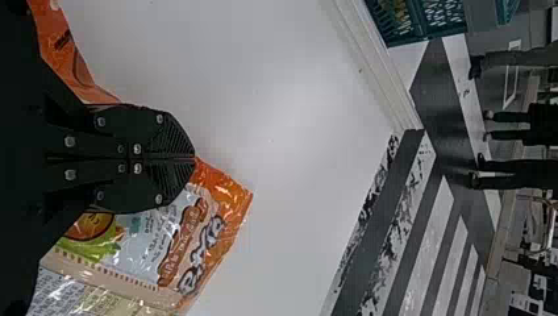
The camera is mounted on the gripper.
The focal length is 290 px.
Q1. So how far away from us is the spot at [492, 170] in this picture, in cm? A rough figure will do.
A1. 357 centimeters

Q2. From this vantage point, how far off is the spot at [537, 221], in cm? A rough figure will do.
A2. 710 centimeters

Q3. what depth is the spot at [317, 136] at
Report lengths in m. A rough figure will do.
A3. 0.36 meters

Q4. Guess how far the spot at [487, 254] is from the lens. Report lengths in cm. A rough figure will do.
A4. 481 centimeters

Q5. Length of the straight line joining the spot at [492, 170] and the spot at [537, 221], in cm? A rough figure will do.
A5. 533 centimeters

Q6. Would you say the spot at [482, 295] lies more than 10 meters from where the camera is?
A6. No

